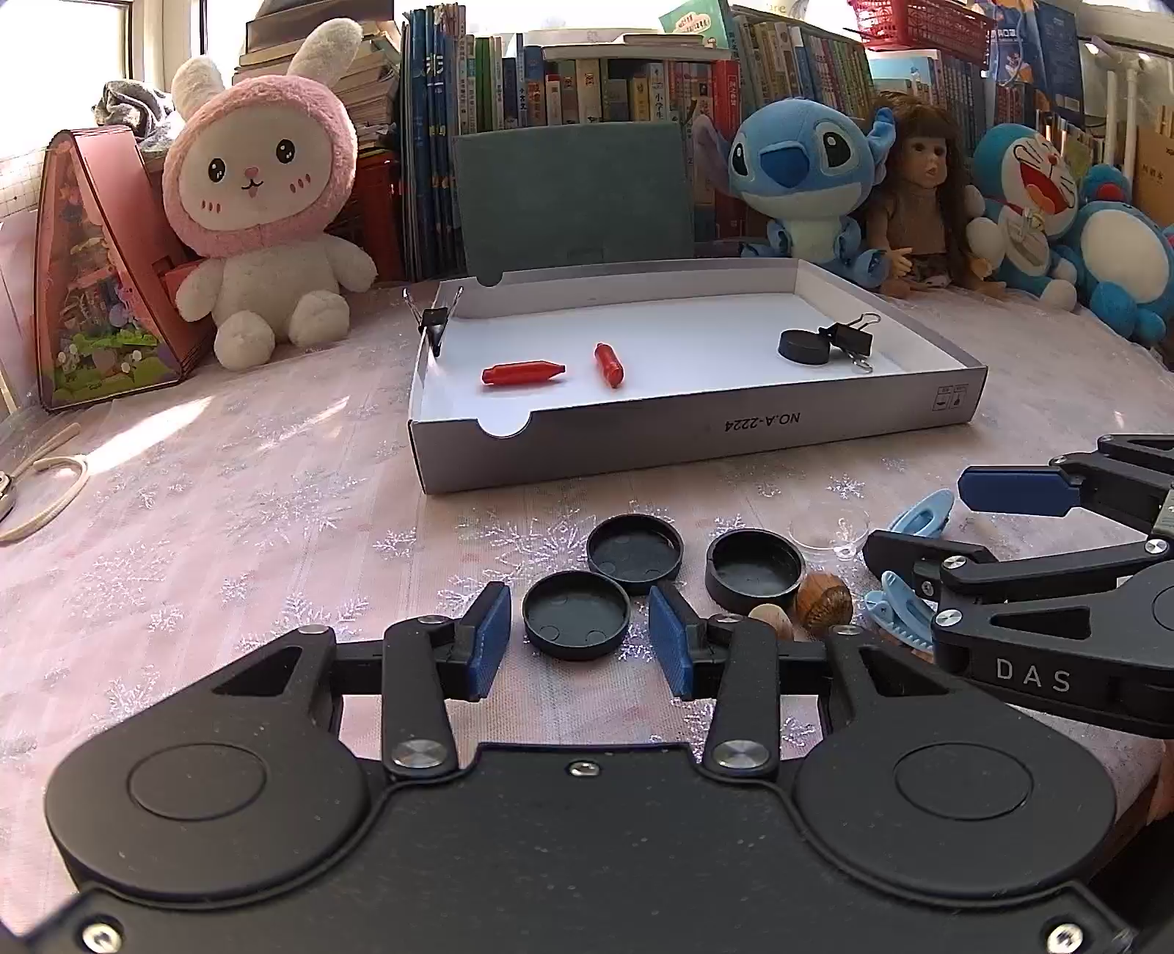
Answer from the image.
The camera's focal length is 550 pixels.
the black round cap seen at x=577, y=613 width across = 3.4 centimeters
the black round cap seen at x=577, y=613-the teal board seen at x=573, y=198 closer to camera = The black round cap
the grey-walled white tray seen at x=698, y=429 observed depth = 22.6 centimeters
